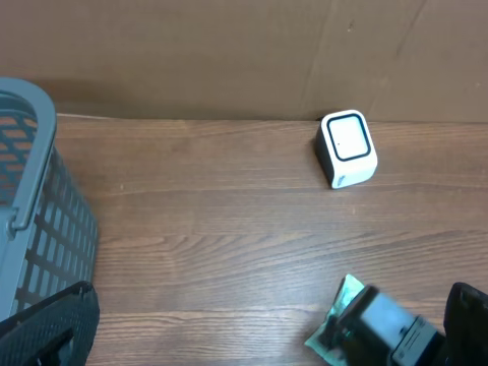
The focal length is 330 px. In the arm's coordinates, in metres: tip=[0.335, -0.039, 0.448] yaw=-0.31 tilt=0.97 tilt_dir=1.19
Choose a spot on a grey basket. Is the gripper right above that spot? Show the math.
Grey basket: at (18, 224)
Spot straight below the gripper: (233, 353)
Offset right in the image ≈ -0.201 m
Offset up in the image ≈ 0.091 m
Image right, in the arm's axes = (cos(yaw), sin(yaw)) = (cos(-0.31), sin(-0.31)) = (0.952, -0.305)
Image up, in the arm's axes = (-sin(yaw), cos(yaw)) = (0.305, 0.952)
Move = offset right × image right + offset up × image up = -0.201 × (0.952, -0.305) + 0.091 × (0.305, 0.952) = (-0.164, 0.148) m
Goal = tip + move = (0.335, -0.039) + (-0.164, 0.148) = (0.171, 0.109) m
Distance to move = √((-0.164)² + 0.148²) = 0.221 m
Lined up (within 0.02 m)? 0.221 ≥ 0.02, so no
